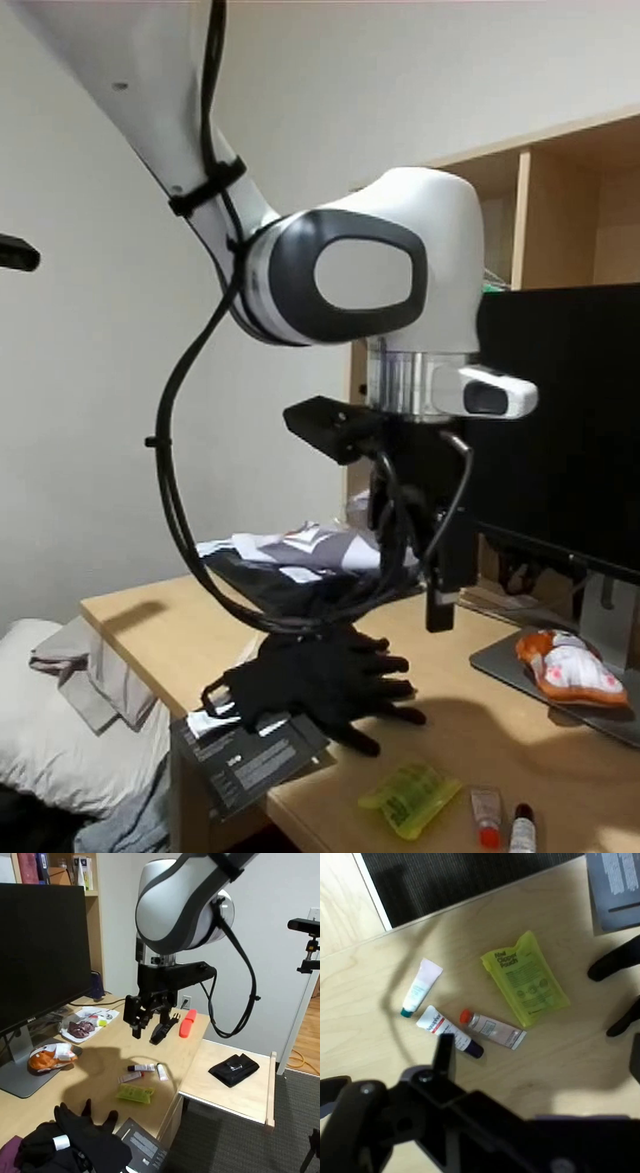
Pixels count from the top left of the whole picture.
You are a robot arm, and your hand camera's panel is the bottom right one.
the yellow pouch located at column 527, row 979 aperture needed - 5.8 centimeters
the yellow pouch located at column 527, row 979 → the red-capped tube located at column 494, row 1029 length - 6.8 centimeters
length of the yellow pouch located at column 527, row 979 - 9.2 centimeters
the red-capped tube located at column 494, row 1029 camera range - 37.7 centimeters
